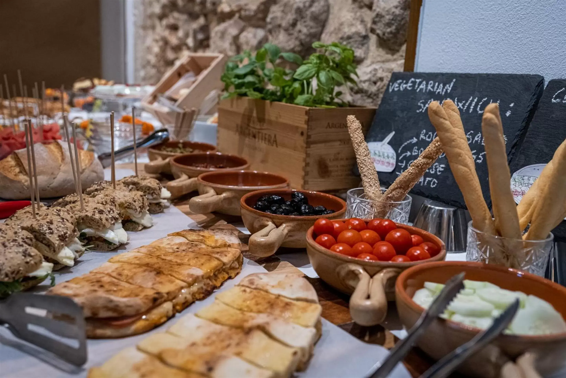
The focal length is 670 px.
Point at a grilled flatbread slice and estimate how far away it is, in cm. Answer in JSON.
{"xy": [266, 326], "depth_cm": 70.8}
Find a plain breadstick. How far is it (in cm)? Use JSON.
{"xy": [500, 174], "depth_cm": 78.5}
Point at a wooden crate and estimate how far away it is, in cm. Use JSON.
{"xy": [292, 141], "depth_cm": 125.4}
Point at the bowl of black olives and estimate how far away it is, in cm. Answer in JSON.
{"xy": [285, 217], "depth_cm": 95.2}
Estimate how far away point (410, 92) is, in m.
1.202
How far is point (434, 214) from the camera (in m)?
1.054
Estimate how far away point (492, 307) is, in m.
0.701
